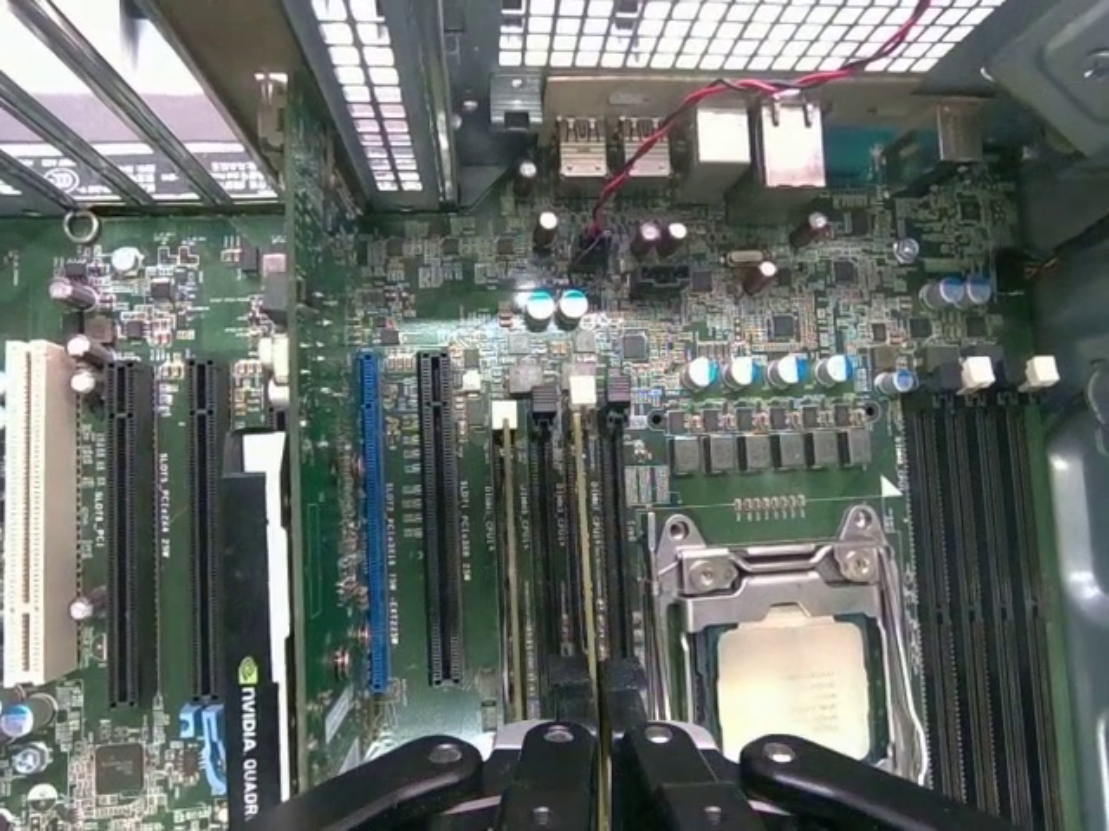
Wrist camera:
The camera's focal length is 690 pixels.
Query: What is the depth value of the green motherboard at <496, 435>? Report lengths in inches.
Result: 7.2
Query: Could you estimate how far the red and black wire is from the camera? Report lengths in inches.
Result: 6.8
